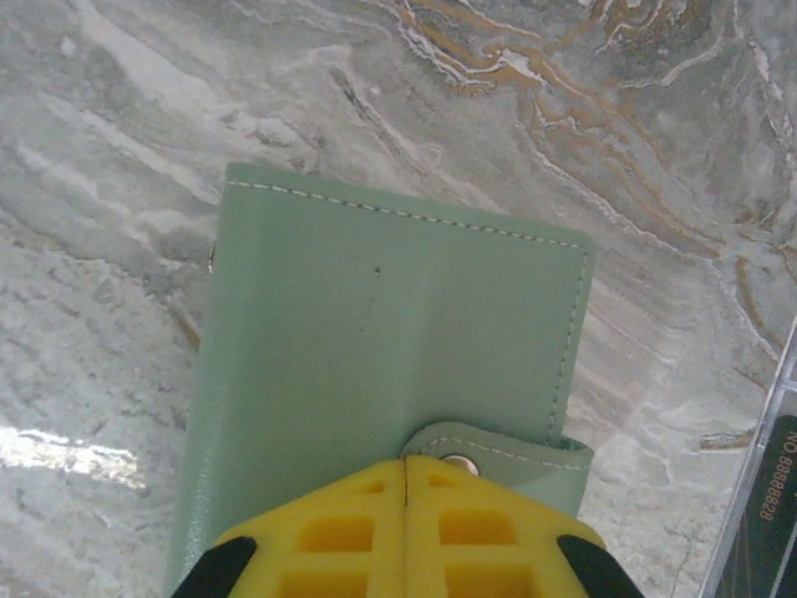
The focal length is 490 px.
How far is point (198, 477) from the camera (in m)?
0.09
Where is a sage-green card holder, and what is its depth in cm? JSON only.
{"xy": [382, 324], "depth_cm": 9.4}
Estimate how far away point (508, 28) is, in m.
0.10
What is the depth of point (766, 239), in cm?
12.6
